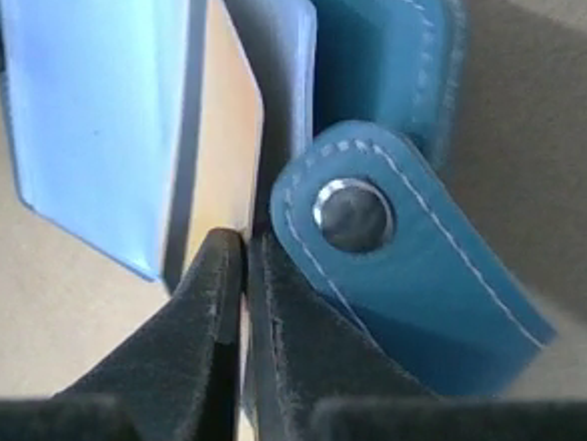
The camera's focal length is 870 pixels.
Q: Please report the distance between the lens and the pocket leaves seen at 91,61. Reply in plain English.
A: The camera sees the pocket leaves seen at 91,61 at a depth of 19.5 cm.
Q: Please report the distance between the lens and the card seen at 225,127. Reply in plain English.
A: The camera sees the card seen at 225,127 at a depth of 15.9 cm.
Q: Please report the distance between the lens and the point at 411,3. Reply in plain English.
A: The camera sees the point at 411,3 at a depth of 13.2 cm.
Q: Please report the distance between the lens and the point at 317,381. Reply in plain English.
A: The camera sees the point at 317,381 at a depth of 8.2 cm.
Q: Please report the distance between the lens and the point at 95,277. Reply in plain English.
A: The camera sees the point at 95,277 at a depth of 25.1 cm.
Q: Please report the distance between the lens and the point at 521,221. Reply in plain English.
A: The camera sees the point at 521,221 at a depth of 14.6 cm.
